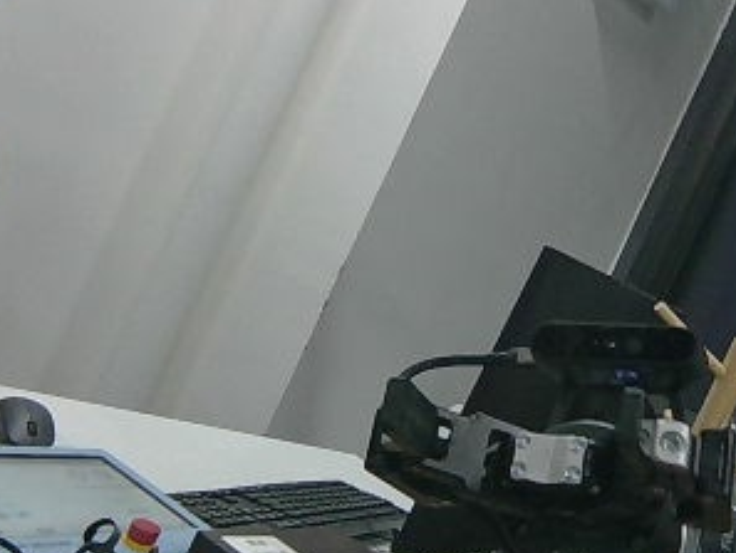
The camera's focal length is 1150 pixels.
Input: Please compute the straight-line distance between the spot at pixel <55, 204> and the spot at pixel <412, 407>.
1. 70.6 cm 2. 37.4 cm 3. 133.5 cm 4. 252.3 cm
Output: 4.
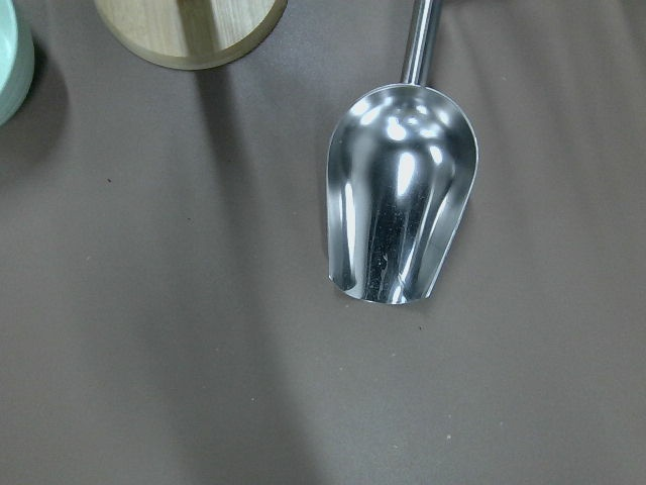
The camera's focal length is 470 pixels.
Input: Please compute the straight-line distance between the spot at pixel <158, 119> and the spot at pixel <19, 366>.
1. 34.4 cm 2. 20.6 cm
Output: 2.
